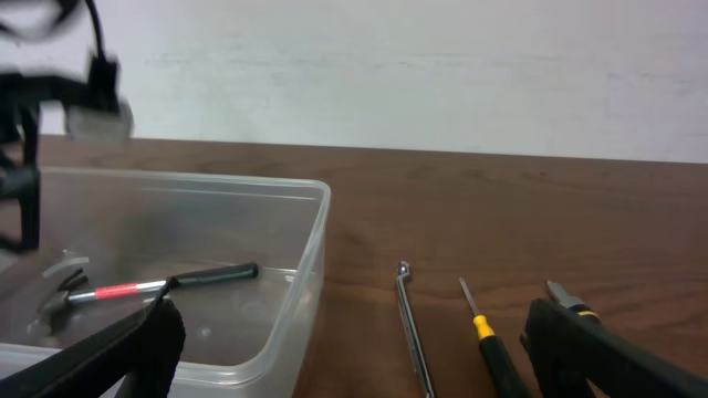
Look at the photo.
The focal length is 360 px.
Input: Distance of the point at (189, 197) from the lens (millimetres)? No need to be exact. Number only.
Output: 327
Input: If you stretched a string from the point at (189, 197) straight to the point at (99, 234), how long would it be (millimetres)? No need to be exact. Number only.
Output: 124
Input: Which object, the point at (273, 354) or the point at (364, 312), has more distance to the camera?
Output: point at (364, 312)
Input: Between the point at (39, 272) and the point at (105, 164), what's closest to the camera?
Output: point at (39, 272)
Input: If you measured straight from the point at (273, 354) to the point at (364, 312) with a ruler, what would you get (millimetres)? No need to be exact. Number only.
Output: 144
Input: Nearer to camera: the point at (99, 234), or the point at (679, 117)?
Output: point at (99, 234)
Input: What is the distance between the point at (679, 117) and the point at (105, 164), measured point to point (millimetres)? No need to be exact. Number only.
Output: 897
